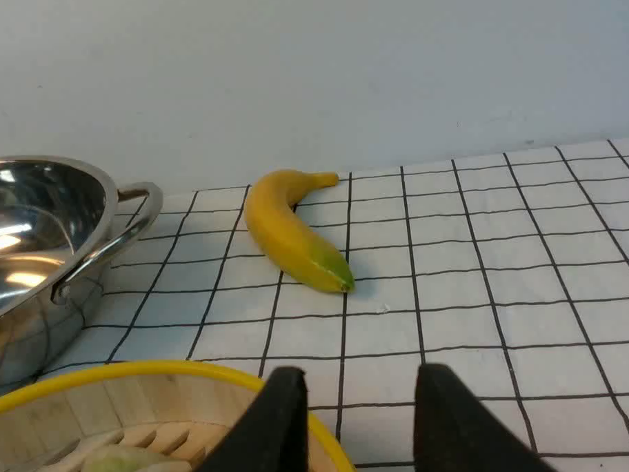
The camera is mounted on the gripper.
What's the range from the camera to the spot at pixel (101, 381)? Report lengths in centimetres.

It's about 30.5 centimetres away.

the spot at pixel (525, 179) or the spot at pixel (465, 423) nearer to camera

Closer: the spot at pixel (465, 423)

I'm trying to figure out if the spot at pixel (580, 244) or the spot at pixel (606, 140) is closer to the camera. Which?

The spot at pixel (580, 244) is nearer.

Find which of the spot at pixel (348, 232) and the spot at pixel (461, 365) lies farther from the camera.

The spot at pixel (348, 232) is further away.

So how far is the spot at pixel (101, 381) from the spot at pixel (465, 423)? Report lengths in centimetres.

About 25.1 centimetres apart.

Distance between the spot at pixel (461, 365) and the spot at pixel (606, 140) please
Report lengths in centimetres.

Somewhere around 32.8 centimetres.

